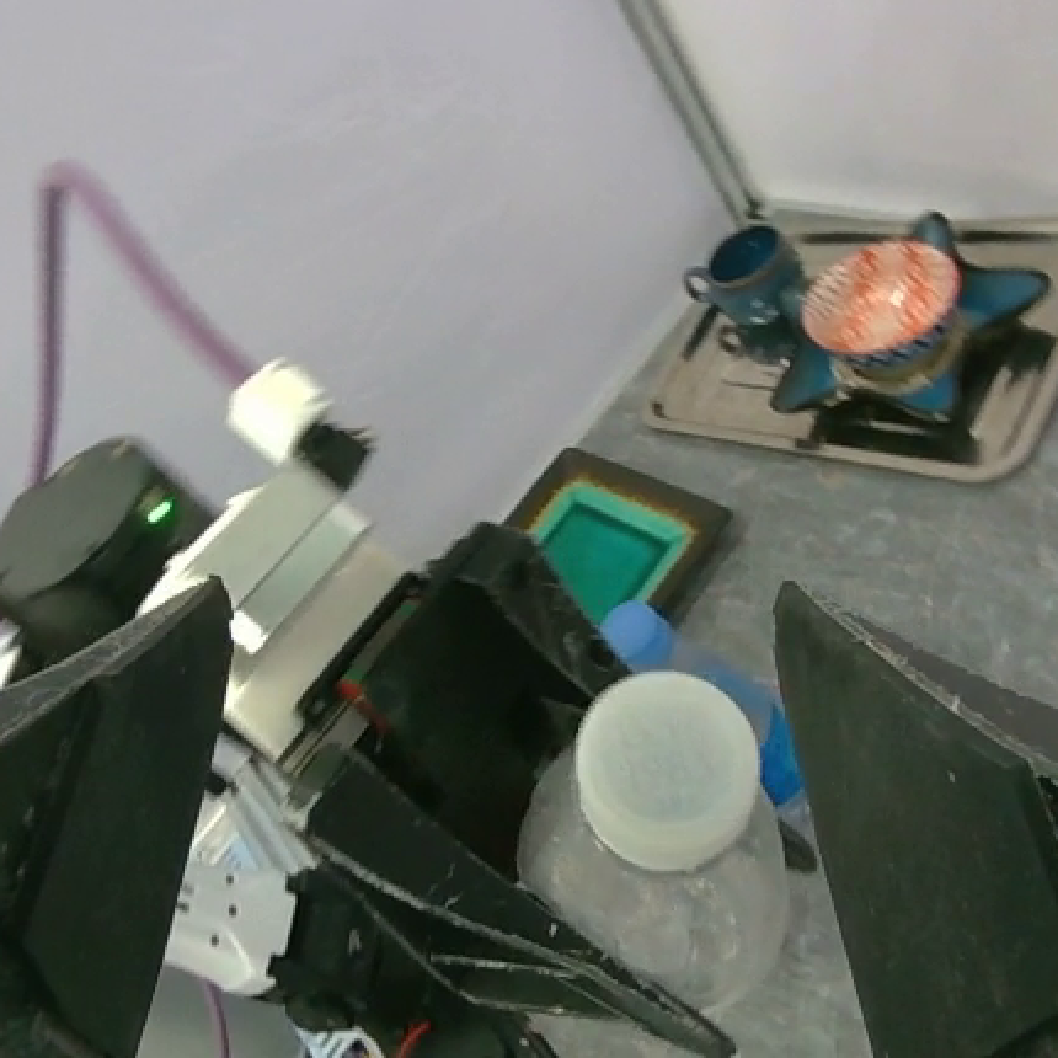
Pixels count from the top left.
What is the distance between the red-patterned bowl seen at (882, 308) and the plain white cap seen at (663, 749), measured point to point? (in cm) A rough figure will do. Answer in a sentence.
Measured in 3D, the distance from the red-patterned bowl seen at (882, 308) to the plain white cap seen at (663, 749) is 66 cm.
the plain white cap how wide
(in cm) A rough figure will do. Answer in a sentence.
The real width of the plain white cap is roughly 3 cm.
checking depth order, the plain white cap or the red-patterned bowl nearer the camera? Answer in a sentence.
For the plain white cap versus the red-patterned bowl, closer to the camera is the plain white cap.
